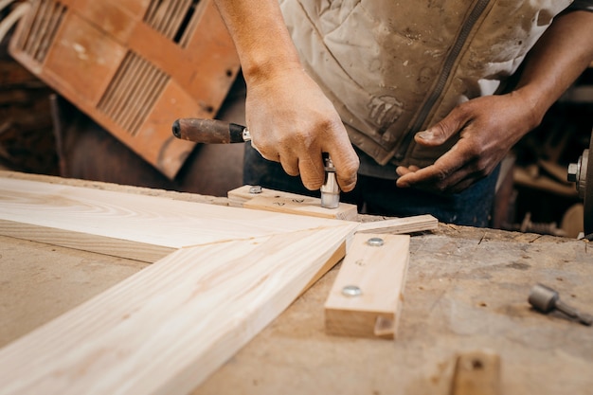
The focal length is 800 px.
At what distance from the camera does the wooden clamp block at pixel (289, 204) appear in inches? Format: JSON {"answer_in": 38.3}
